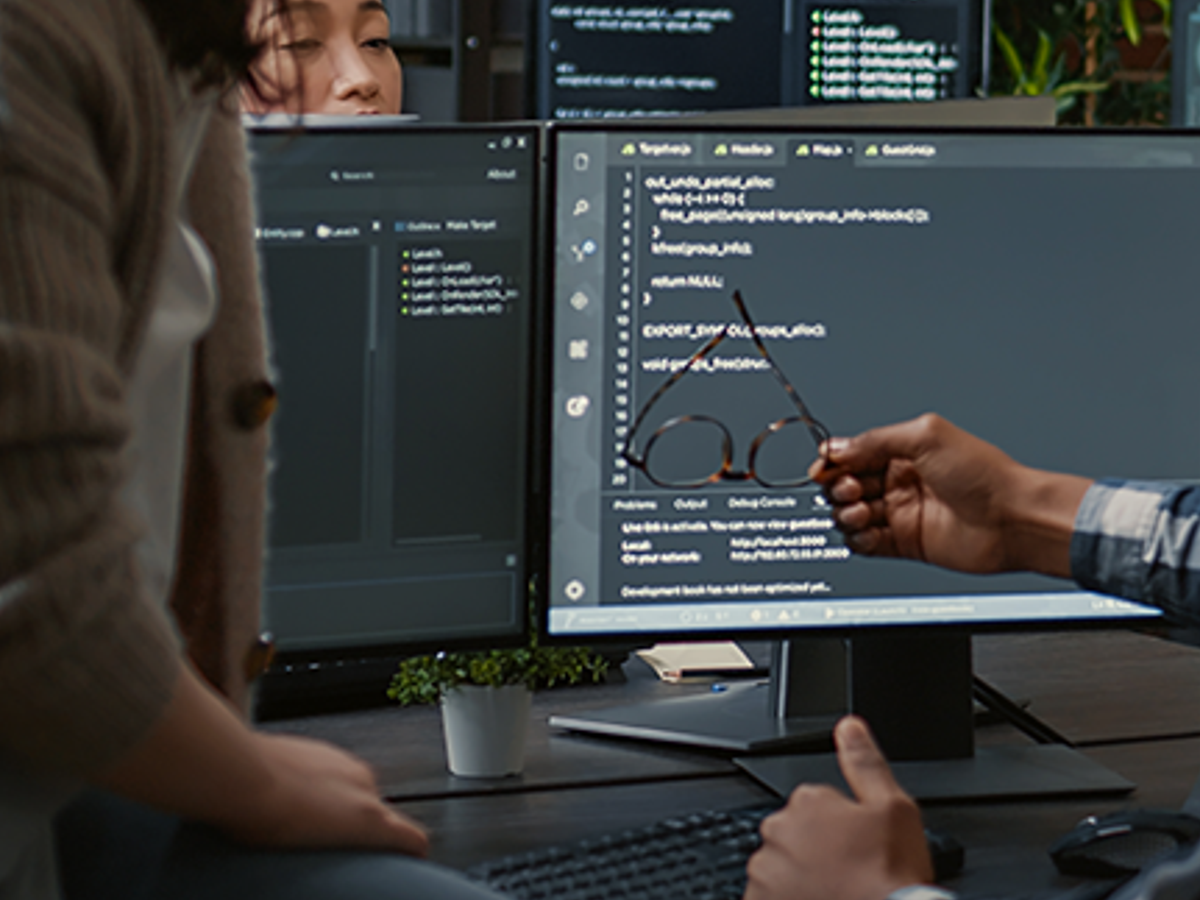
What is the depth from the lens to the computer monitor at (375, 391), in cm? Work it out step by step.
Opposite edges: (398, 125), (398, 650)
Actual size across the view ~ 31.5 cm
Apparent size = 650 - 125 = 525 px
Focal length ~ 3140 px
Distance = focal length * actual size / apparent size = 3140 * 31.5 / 525 = 188.4 cm
